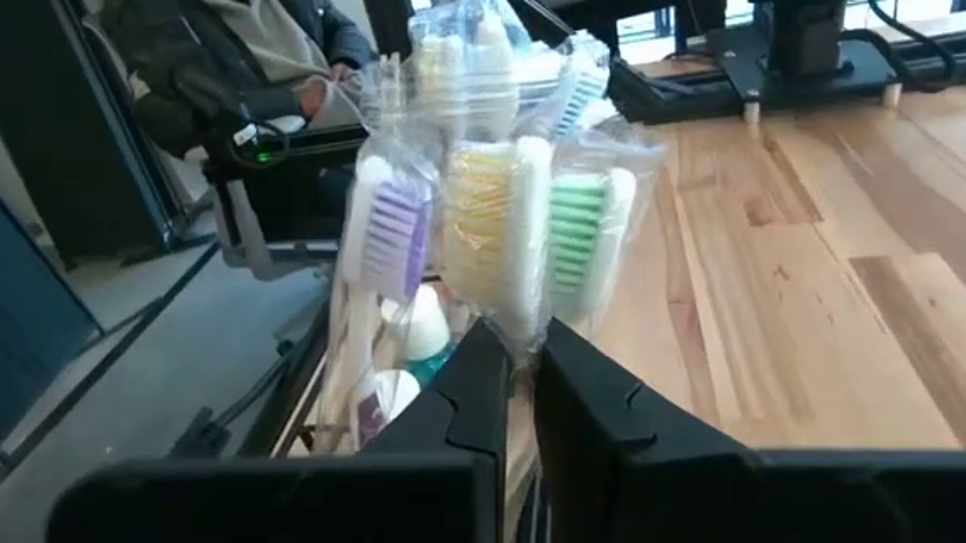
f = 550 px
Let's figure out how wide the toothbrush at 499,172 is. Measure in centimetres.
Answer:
approximately 1.8 cm
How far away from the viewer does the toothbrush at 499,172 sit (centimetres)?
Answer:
approximately 9.5 cm
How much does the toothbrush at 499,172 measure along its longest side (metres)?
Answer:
approximately 0.030 m
